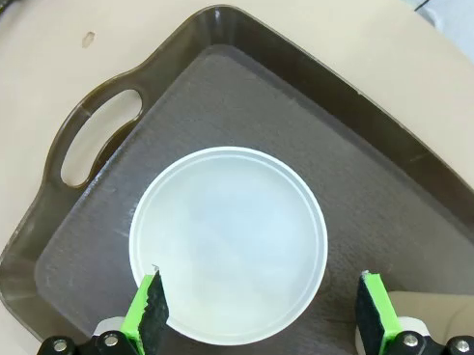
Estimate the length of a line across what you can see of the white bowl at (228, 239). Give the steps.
True size ≈ 11.6 cm
Opposite edges: (169, 166), (291, 324)
Size in pixels = √((291 − 169)² + (324 − 166)²) = 200 px
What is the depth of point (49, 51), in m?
0.254
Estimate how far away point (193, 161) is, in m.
0.206
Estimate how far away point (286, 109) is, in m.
0.267
